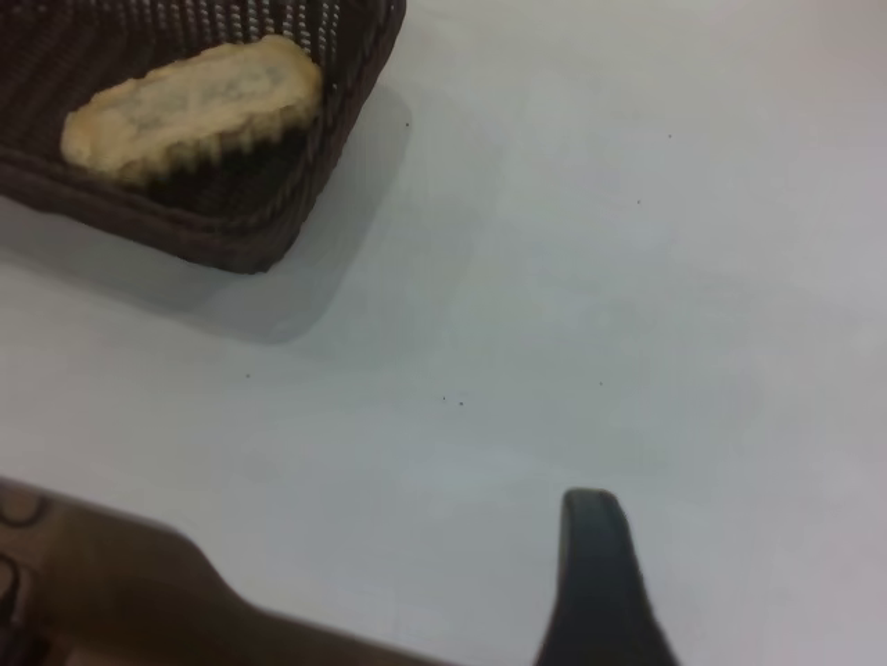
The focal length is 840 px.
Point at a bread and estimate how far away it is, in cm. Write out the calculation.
Pixel: (196, 104)
Edge pixels: (172, 62), (210, 165)
Apparent size = sqrt((210 - 172)^2 + (165 - 62)^2) = 110 px
Real size ≈ 6.0 cm
Depth = focal length * real size / apparent size = 840 * 6.0 / 110 = 45.8 cm
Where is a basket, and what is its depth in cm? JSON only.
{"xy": [279, 208], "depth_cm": 38.8}
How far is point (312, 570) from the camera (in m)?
0.41
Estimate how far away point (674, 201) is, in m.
0.52
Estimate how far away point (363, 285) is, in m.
0.48
